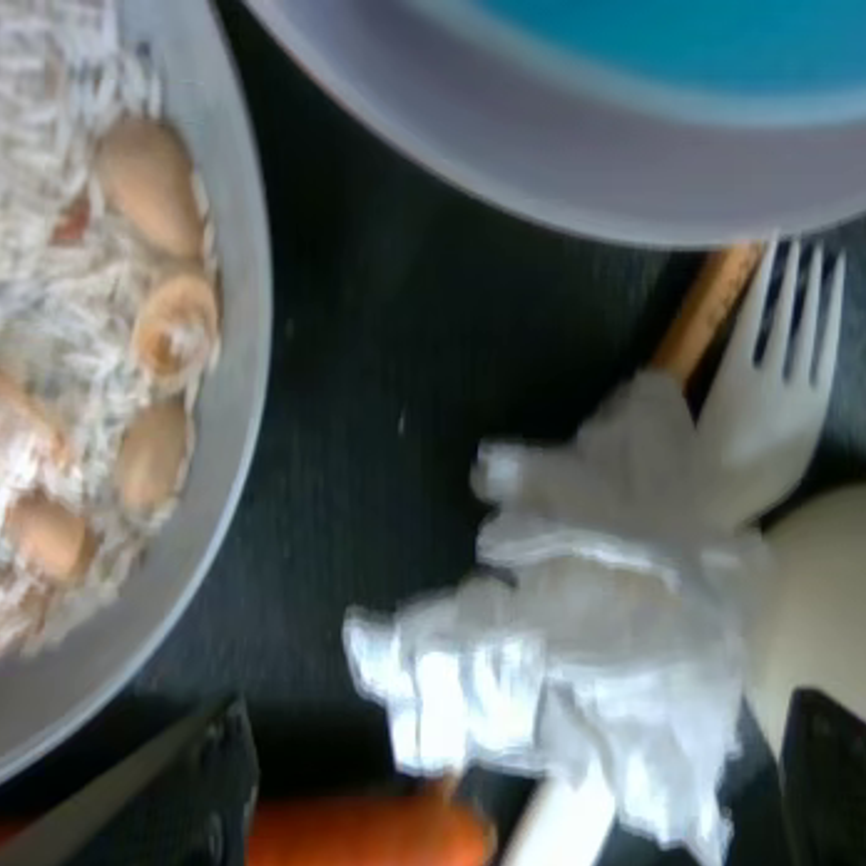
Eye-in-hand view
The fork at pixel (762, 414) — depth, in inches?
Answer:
Roughly 6 in from the viewpoint.
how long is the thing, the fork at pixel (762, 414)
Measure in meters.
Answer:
Roughly 0.05 m at its longest.
